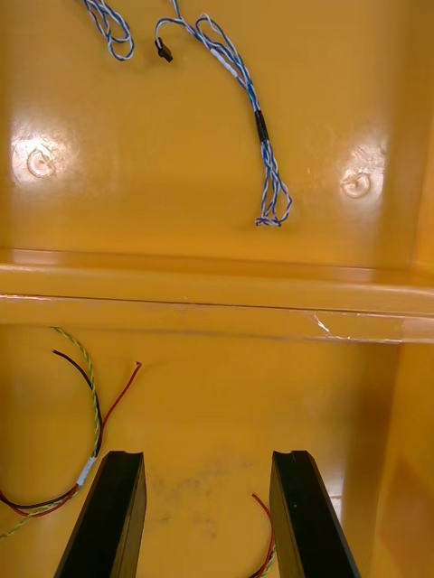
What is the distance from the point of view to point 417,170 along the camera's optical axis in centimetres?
23.8

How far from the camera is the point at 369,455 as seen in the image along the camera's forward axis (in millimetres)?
265

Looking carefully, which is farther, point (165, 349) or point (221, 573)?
point (221, 573)

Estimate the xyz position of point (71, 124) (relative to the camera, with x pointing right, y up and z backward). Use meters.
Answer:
(-0.088, 0.105, -0.226)

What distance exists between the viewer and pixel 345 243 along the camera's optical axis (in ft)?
0.795

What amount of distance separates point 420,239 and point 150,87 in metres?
0.205

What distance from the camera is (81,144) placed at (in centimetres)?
22.8

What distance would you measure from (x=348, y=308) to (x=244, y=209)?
0.313 feet

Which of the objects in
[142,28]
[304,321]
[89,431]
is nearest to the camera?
[304,321]

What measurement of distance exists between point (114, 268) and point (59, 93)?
0.130 metres

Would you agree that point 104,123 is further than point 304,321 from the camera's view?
Yes

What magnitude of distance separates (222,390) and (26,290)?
5.73 inches

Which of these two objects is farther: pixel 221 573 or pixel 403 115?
pixel 221 573

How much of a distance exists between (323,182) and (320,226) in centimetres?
2.8

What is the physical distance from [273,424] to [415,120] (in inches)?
9.06

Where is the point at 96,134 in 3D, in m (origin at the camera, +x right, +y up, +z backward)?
(-0.072, 0.099, -0.227)

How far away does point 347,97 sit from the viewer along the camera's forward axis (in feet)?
0.751

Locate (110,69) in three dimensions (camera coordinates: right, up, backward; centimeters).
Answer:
(-6.2, 13.8, -22.2)

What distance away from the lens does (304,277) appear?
18.7cm

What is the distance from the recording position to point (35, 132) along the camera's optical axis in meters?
0.226

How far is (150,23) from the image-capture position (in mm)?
219

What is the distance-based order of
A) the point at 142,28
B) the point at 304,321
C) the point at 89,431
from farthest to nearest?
the point at 89,431, the point at 142,28, the point at 304,321

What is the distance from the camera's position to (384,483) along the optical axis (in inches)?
10.38
